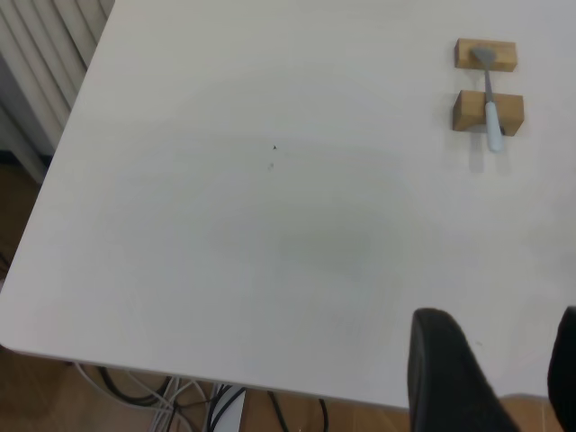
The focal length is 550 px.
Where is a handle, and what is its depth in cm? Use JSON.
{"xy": [492, 125], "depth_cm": 52.5}
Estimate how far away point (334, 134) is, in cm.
56.4
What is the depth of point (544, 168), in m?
0.542
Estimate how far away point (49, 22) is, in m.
0.746
